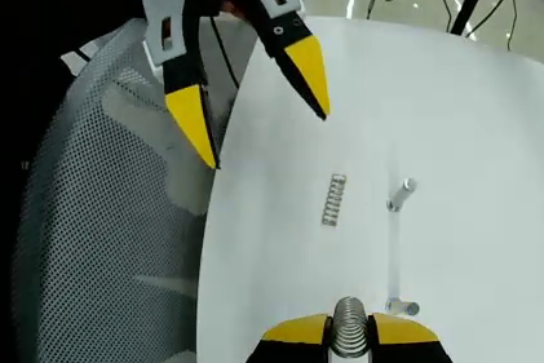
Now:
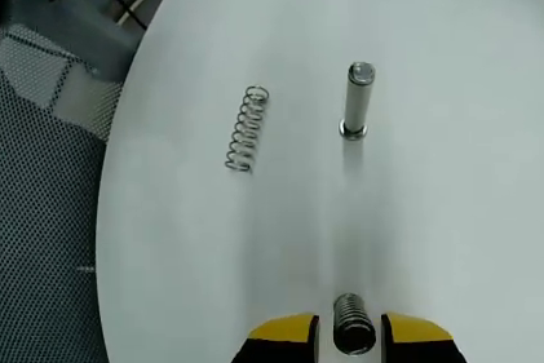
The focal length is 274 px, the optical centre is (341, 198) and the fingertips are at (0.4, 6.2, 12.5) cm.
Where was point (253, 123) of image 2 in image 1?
[337, 197]
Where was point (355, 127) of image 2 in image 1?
[397, 204]
